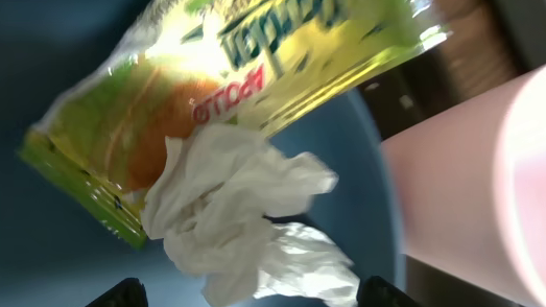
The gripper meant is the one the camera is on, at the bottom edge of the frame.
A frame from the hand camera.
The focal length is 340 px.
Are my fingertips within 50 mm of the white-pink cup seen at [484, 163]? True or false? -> false
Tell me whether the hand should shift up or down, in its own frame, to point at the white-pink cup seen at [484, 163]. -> up
